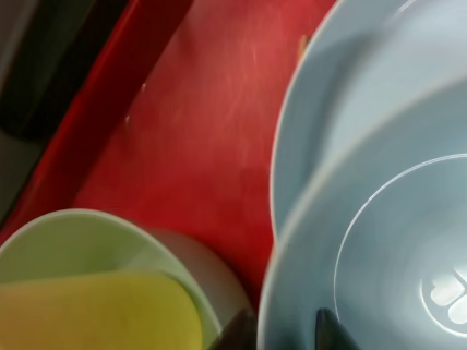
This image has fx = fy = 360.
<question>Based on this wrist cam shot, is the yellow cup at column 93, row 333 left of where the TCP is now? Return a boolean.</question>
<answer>true</answer>
